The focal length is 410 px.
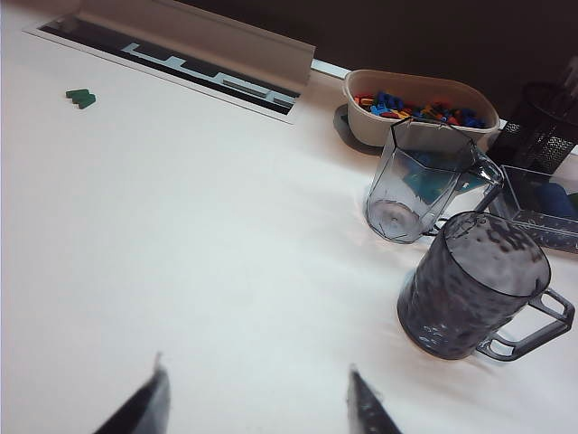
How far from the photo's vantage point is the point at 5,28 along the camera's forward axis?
0.563 meters

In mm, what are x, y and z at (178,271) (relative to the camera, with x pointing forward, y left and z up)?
(346, 98, -47)

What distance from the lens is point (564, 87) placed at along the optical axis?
1.635 ft

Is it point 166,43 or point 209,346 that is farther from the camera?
point 166,43

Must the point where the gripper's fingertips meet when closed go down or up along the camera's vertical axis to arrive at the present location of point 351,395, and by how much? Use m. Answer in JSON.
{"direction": "down", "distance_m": 0.094}

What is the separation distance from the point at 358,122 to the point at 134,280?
29.6cm

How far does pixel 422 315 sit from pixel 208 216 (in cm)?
21.1

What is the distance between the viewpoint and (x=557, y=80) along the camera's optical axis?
1.673ft

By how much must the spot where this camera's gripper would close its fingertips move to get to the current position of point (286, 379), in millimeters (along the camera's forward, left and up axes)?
(205, -4, -82)

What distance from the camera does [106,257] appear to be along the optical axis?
34.4 cm

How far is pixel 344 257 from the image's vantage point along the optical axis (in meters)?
0.389

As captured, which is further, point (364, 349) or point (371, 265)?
point (371, 265)

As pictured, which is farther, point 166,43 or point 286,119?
point 166,43

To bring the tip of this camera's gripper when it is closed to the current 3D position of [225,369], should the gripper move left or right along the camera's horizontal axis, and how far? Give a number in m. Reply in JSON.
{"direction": "left", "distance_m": 0.041}

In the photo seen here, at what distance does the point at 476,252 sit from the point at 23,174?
41.3 centimetres

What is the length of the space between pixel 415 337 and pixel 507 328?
3.61 inches

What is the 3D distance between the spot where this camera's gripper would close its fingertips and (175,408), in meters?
0.211

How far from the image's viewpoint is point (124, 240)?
0.359 m

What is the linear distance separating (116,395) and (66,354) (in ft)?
0.155

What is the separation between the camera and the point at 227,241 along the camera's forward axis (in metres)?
0.377

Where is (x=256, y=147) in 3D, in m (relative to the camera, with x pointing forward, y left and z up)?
(0.478, 0.044, 0.079)

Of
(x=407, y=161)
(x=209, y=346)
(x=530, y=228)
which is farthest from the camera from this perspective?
(x=530, y=228)

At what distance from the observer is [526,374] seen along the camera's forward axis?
0.337 m

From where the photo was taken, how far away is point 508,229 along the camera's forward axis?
319mm

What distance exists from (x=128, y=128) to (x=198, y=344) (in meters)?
0.273

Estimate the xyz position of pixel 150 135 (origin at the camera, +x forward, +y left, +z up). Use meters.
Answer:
(0.461, 0.161, 0.090)

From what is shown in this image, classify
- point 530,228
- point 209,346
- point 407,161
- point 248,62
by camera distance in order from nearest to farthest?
point 209,346 → point 407,161 → point 530,228 → point 248,62
